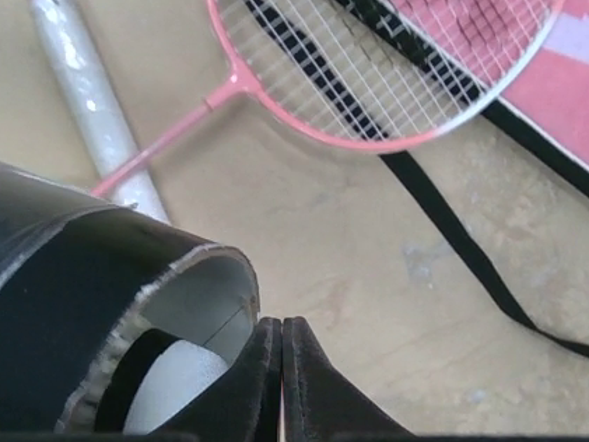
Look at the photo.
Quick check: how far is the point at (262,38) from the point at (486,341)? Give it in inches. My estimate is 10.2 in.
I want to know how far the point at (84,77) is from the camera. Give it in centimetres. The point at (84,77) sits about 33.1 cm away.
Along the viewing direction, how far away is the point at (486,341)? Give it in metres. 0.435 m from the camera.
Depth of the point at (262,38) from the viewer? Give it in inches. 14.4 in.
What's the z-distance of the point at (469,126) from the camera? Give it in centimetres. 41.4 cm.
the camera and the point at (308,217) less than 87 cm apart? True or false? true
